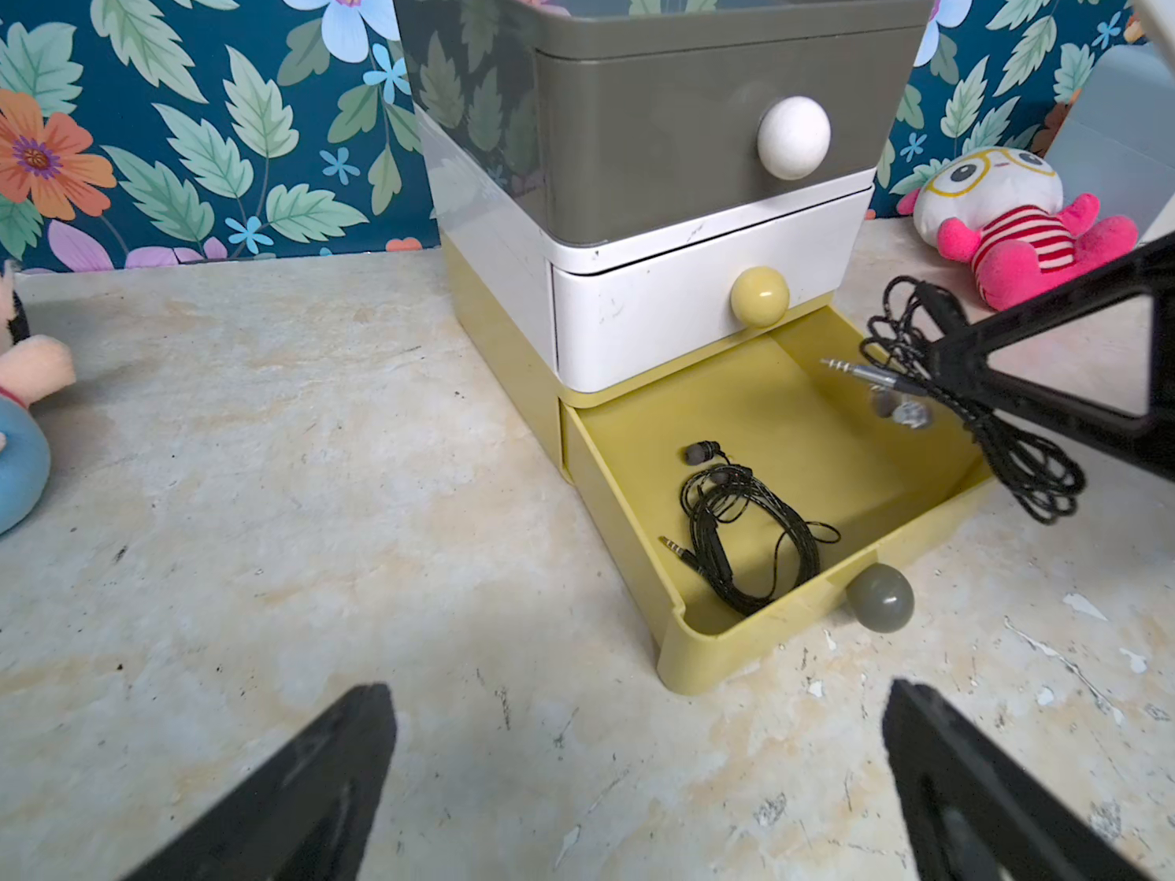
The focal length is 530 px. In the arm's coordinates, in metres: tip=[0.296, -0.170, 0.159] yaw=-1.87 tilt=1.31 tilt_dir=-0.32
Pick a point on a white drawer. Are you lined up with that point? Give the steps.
White drawer: pixel (635, 315)
Spot straight below the gripper: (617, 876)
Error right in the image ≈ -0.003 m
Error up in the image ≈ 0.169 m
Image right, in the arm's axes = (cos(yaw), sin(yaw)) = (cos(-1.87), sin(-1.87)) = (-0.295, -0.956)
Image up, in the arm's axes = (-sin(yaw), cos(yaw)) = (0.956, -0.295)
Move = error right * image right + error up * image up = -0.003 * (-0.295, -0.956) + 0.169 * (0.956, -0.295) = (0.162, -0.047) m
Goal = tip + move = (0.296, -0.170) + (0.162, -0.047) = (0.458, -0.217) m
Length of the move = sqrt(0.162^2 + (-0.047)^2) = 0.169 m
Lined up (within 0.02 m)? 0.169 >= 0.02, so no
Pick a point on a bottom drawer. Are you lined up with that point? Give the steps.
Bottom drawer: pixel (808, 403)
Spot straight below the gripper: (617, 876)
Error right in the image ≈ 0.123 m
Error up in the image ≈ 0.241 m
Image right, in the arm's axes = (cos(yaw), sin(yaw)) = (cos(-1.87), sin(-1.87)) = (-0.295, -0.956)
Image up, in the arm's axes = (-sin(yaw), cos(yaw)) = (0.956, -0.295)
Move = error right * image right + error up * image up = 0.123 * (-0.295, -0.956) + 0.241 * (0.956, -0.295) = (0.194, -0.189) m
Goal = tip + move = (0.296, -0.170) + (0.194, -0.189) = (0.490, -0.359) m
Length of the move = sqrt(0.194^2 + (-0.189)^2) = 0.271 m
Lined up (within 0.02 m)? 0.271 >= 0.02, so no
